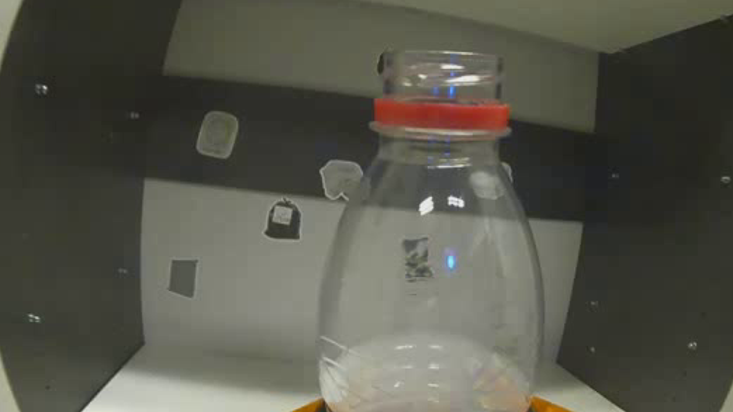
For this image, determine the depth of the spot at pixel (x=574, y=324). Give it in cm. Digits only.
48.6

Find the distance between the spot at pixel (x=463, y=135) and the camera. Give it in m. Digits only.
0.088

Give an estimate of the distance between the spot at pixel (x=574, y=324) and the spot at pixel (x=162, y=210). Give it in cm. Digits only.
49.2

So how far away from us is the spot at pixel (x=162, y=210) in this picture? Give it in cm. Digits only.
44.1

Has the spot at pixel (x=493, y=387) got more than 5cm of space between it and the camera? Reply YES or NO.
YES.

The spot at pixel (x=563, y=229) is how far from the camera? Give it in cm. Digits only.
49.3

